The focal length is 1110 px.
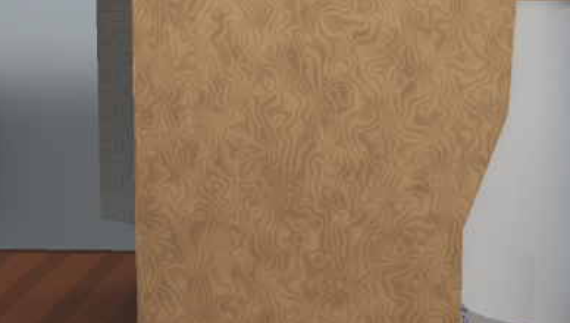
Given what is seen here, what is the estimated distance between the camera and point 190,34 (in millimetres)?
528

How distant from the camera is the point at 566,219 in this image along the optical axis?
0.335m

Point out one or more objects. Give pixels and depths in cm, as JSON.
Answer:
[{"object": "bottle", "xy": [558, 173], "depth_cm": 33.8}]

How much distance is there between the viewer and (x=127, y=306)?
2.593ft

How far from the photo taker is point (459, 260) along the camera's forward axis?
50.0cm

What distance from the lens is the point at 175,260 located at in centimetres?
54.7

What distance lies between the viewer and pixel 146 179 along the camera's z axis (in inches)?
21.51
